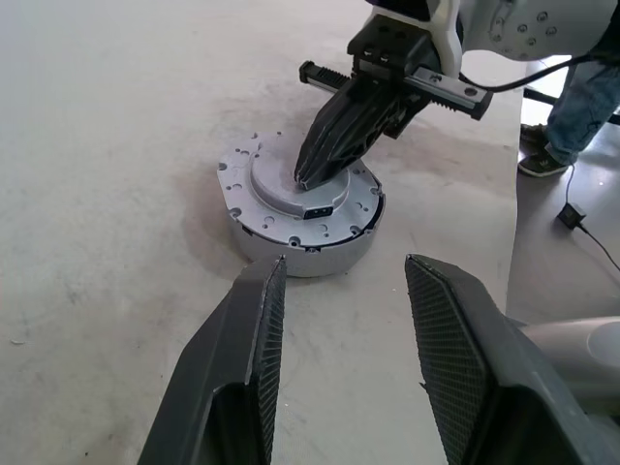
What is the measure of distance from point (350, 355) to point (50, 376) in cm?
12.6

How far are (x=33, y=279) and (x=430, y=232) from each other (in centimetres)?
21.6

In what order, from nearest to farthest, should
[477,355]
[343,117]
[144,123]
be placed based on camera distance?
[477,355] < [343,117] < [144,123]

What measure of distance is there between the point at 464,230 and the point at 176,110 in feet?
0.74

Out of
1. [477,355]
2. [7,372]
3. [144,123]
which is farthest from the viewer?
[144,123]

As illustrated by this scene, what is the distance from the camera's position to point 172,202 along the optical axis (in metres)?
0.22

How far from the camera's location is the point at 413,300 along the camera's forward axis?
0.10 meters

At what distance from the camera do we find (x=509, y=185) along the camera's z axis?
0.915 ft

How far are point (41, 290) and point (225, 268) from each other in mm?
86

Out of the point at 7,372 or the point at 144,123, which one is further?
the point at 144,123

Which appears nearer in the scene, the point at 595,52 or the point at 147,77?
the point at 595,52

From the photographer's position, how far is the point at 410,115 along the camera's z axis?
22.4 cm

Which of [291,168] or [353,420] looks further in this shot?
[291,168]

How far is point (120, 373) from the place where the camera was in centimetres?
15.6

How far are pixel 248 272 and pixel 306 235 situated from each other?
0.10 metres

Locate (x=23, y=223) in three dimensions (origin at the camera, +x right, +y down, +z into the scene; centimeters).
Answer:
(-15.5, -0.6, 20.2)

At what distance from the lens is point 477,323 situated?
6.7 cm

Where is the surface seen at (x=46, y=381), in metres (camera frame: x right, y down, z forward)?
(-0.107, 0.060, 0.151)

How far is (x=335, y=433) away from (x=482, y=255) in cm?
13.9

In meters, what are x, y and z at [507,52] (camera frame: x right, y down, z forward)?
(0.130, -0.121, 0.247)

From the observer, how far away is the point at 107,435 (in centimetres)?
14.1

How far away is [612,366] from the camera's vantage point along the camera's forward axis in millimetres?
301

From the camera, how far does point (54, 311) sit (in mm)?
171
